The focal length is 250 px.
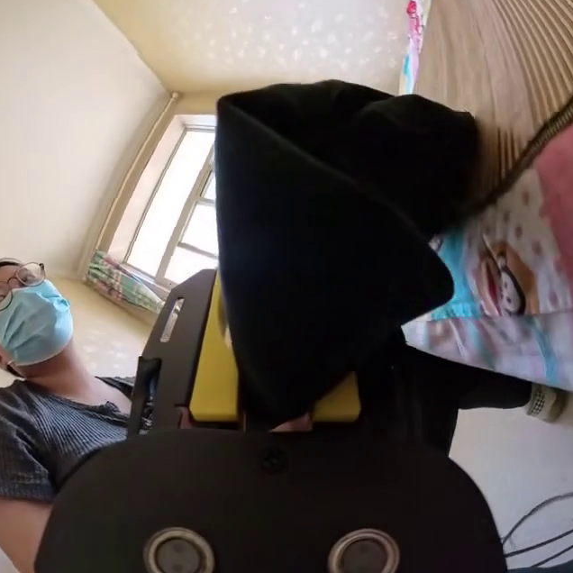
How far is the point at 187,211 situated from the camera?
8.744ft

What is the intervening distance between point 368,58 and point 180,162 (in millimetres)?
2435

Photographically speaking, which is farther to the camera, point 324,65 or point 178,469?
point 324,65

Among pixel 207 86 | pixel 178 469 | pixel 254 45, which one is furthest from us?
pixel 207 86

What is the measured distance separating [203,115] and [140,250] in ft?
5.94

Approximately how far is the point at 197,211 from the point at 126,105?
156.0cm

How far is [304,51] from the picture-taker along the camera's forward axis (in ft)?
5.12

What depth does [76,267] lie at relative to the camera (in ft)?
8.15

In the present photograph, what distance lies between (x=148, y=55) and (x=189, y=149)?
129.2 centimetres

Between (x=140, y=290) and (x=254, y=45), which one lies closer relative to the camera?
(x=254, y=45)

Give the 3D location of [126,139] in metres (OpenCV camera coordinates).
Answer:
(-1.907, -1.730, 2.322)

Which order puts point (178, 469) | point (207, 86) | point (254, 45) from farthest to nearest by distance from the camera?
point (207, 86) > point (254, 45) > point (178, 469)

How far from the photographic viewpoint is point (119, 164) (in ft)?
7.94

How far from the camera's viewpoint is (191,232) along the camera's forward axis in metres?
2.66

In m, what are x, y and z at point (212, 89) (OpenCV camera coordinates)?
(-0.844, -2.262, 2.295)

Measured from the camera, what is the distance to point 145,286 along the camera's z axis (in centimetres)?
235.2

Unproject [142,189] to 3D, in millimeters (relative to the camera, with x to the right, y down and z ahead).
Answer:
(-1781, -1178, 2676)

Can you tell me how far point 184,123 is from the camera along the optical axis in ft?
8.92

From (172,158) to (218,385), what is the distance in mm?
3529

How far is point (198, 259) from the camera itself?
258.8 centimetres

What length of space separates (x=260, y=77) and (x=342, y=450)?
2876 millimetres

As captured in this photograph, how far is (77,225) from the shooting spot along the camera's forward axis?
7.403ft

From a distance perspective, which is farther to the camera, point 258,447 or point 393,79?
point 393,79
